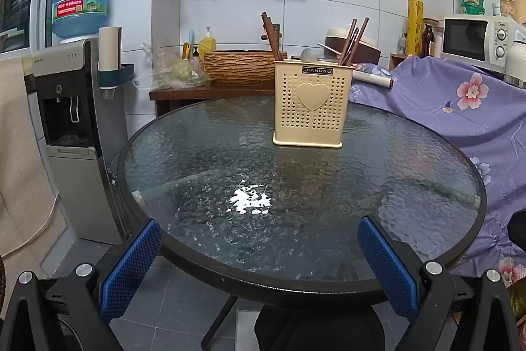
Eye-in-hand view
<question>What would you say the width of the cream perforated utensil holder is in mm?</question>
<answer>It's about 132 millimetres across.</answer>
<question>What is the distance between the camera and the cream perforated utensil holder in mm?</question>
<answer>Depth: 415 millimetres.</answer>
